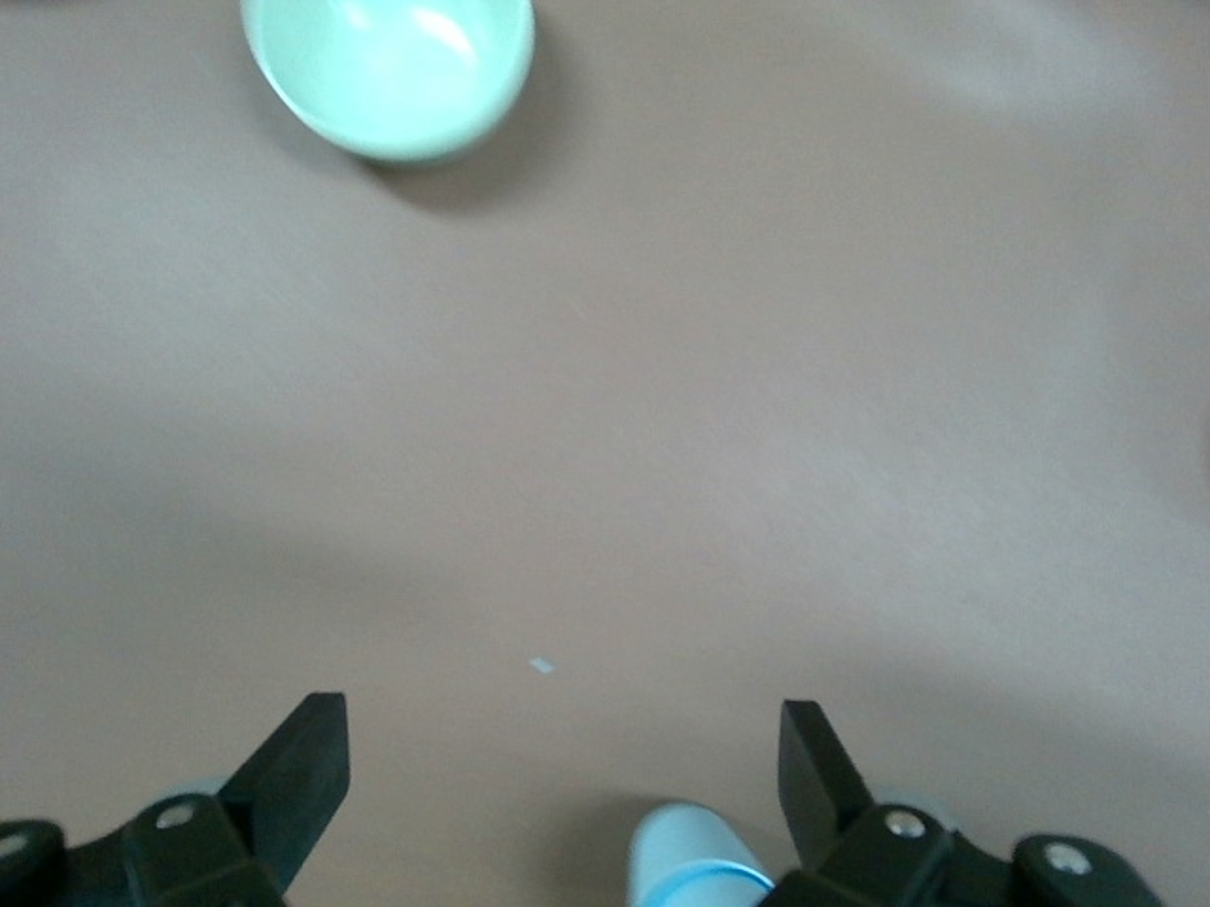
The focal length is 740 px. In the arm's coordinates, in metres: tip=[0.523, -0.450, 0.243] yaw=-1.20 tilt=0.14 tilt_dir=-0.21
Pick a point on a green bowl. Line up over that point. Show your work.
Green bowl: pixel (401, 80)
Going straight down, the gripper lands at: (560, 586)
Gap right in the picture ~ -0.081 m
Gap up in the picture ~ 0.280 m
Picture right, in the arm's axes = (cos(yaw), sin(yaw)) = (cos(-1.20), sin(-1.20)) = (0.362, -0.932)
Picture up, in the arm's axes = (-sin(yaw), cos(yaw)) = (0.932, 0.362)
Move = gap right * picture right + gap up * picture up = -0.081 * (0.362, -0.932) + 0.280 * (0.932, 0.362) = (0.232, 0.177) m
Goal = tip + move = (0.523, -0.450) + (0.232, 0.177) = (0.755, -0.273) m
Distance to move = sqrt(0.232**2 + 0.177**2) = 0.292 m
Already lined up (within 0.02 m)? 0.292 >= 0.02, so no
